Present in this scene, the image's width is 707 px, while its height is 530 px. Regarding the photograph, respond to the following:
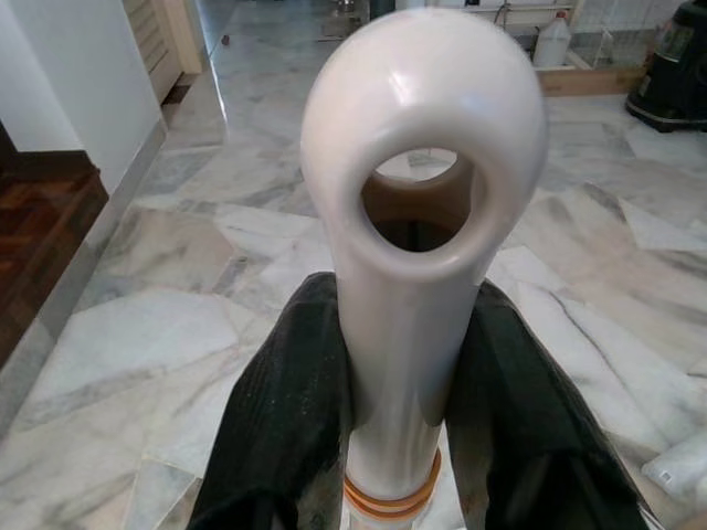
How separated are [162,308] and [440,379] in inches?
43.91

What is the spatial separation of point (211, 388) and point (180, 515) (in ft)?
0.768

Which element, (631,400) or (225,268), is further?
(225,268)

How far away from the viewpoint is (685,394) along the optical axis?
0.890 meters

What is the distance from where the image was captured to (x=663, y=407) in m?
0.872

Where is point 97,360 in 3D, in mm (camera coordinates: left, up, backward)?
(565, -209, -972)

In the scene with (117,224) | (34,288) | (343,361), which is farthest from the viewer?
(117,224)

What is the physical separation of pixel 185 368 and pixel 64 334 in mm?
320

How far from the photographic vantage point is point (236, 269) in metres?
1.165

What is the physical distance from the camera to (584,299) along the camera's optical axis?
106.7 cm

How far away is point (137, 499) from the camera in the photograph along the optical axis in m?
0.781

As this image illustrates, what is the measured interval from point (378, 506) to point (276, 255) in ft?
3.689

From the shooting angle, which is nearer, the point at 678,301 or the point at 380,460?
the point at 380,460

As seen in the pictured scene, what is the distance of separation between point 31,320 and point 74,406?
0.211m

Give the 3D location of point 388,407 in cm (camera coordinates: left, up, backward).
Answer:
(-0.5, -2.4, -7.6)

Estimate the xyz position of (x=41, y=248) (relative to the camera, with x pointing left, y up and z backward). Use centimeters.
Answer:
(70.3, 3.4, -99.4)

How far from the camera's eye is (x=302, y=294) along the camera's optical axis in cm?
7.7

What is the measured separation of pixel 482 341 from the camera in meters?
0.071

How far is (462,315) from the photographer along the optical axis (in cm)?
6.5

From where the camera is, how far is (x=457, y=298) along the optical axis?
0.062 metres

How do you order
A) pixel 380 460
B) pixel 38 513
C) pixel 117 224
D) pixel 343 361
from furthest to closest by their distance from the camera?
1. pixel 117 224
2. pixel 38 513
3. pixel 380 460
4. pixel 343 361

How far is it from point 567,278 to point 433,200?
1167 millimetres
